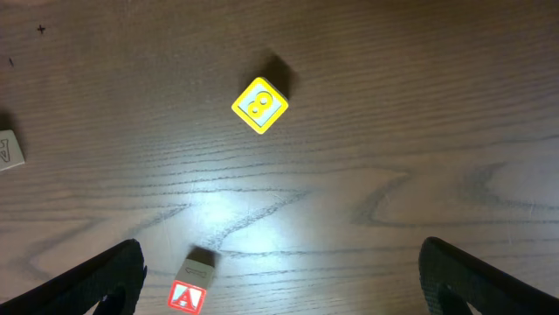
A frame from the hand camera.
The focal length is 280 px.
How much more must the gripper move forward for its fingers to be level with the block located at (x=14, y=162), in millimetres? about 141 mm
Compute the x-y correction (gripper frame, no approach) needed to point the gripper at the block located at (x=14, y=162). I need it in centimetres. left: 22.3 cm / down: 3.2 cm
